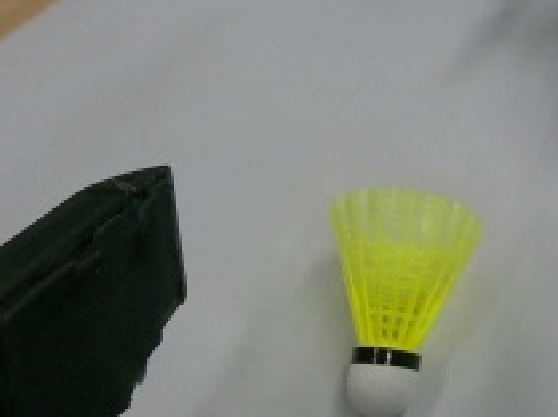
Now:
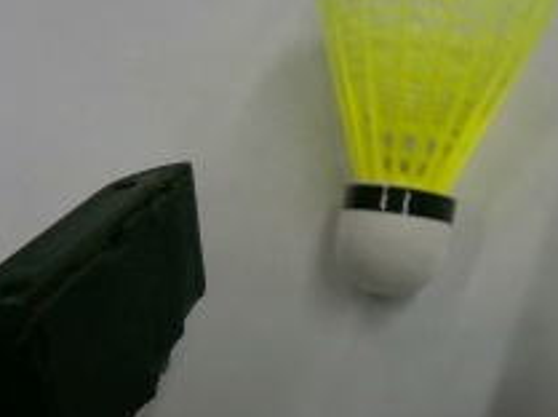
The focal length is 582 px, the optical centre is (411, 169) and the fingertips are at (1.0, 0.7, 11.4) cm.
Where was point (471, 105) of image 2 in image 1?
[424, 296]
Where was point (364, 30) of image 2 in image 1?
[360, 255]
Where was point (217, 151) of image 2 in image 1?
[271, 329]
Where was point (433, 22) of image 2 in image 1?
[398, 250]
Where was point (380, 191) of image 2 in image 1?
[372, 351]
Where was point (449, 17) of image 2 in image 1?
[407, 247]
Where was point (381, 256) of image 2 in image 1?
[375, 392]
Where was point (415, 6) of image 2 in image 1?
[387, 242]
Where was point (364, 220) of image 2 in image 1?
[364, 370]
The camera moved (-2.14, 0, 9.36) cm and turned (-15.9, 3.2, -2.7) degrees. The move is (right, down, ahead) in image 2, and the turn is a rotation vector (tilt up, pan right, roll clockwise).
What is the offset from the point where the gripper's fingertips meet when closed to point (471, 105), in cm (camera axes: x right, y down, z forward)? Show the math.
Same point in image 1: (424, 296)
Lens distortion: small
With the camera's turn undone = (424, 296) rotated by (15.9, -3.2, 2.7) degrees = (389, 132)
Disparity in x = 389 - 471 = -82 px
Pixels from centre = 389 - 411 = -22 px
Depth = (focal length * move right - pixels from centre * move ahead) / disparity = (582 * (-2.14) - (-22) * 9.36) / (-82) = (-1245.48 - (-205.92)) / (-82) = -1039.56 / (-82) = 12.7 cm
Right of the camera = (x - centre x) * depth / focal length = (471 - 411) * 12.7 / 582 = 1.3 cm
Down from the camera = (y - centre y) * depth / focal length = (105 - 169) * 12.7 / 582 = -1.4 cm
Offset = (right, down, depth) - fingertips = (1.3, -1.4, 12.7) - (1.0, 0.7, 11.4) = (0.3, -2.1, 1.3) cm
Would closing now pinch that exact spot? no
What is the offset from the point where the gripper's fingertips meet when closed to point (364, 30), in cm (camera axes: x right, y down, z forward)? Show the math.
Same point in image 1: (360, 255)
Lens distortion: small
With the camera's turn undone = (360, 255) rotated by (15.9, -3.2, 2.7) degrees = (327, 89)
Disparity in y = 89 - 30 = 59 px
Pixels from centre = 89 - 169 = -80 px
Depth = (focal length * move down - pixels from centre * move ahead) / disparity = (582 * 0 - (-80) * 9.36) / 59 = (0 - (-748.8)) / 59 = 748.8 / 59 = 12.7 cm
Right of the camera = (x - centre x) * depth / focal length = (364 - 411) * 12.7 / 582 = -1.0 cm
Down from the camera = (y - centre y) * depth / focal length = (30 - 169) * 12.7 / 582 = -3.0 cm
Offset = (right, down, depth) - fingertips = (-1.0, -3.0, 12.7) - (1.0, 0.7, 11.4) = (-2.0, -3.7, 1.3) cm
Would closing now pinch that exact spot? no
